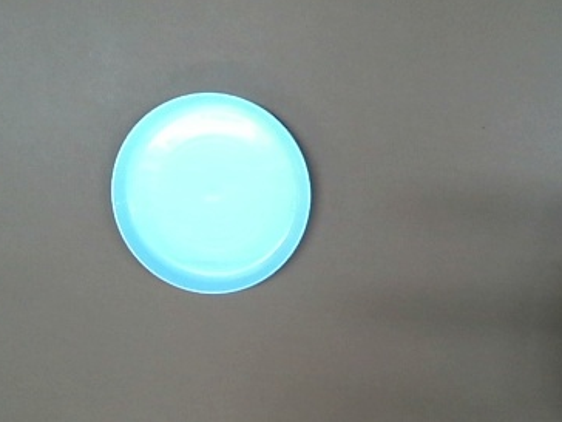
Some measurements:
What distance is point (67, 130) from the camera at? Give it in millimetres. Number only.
582
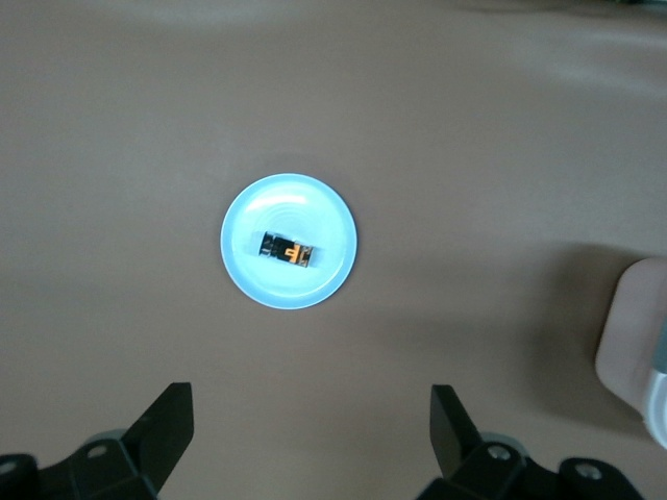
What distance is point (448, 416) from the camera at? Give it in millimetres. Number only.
126
